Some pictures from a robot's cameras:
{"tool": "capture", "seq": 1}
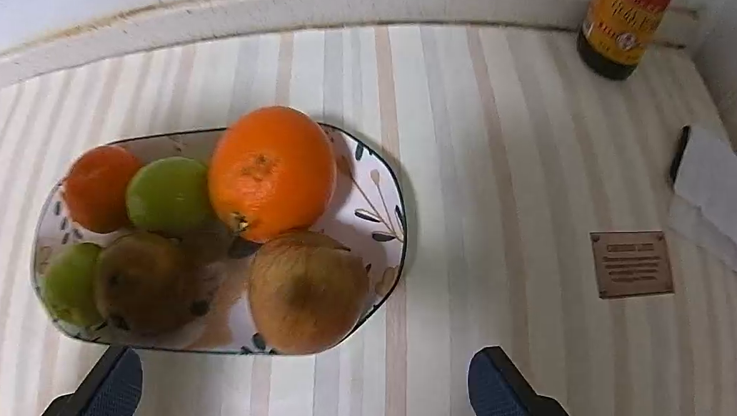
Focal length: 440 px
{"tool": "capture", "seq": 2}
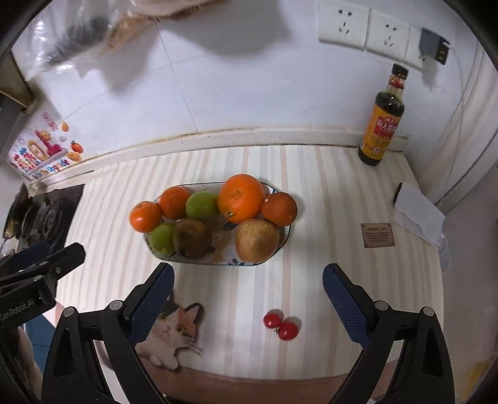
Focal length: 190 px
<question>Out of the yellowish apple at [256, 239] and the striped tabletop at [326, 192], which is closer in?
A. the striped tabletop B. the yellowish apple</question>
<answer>B</answer>
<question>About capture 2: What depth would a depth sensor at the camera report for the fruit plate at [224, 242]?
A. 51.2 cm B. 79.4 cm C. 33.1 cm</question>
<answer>C</answer>
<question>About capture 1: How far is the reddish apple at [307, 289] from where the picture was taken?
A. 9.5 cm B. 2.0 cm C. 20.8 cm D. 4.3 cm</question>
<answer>C</answer>
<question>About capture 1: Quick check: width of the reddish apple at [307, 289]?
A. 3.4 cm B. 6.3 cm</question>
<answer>B</answer>
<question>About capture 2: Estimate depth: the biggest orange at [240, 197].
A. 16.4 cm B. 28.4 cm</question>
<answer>B</answer>
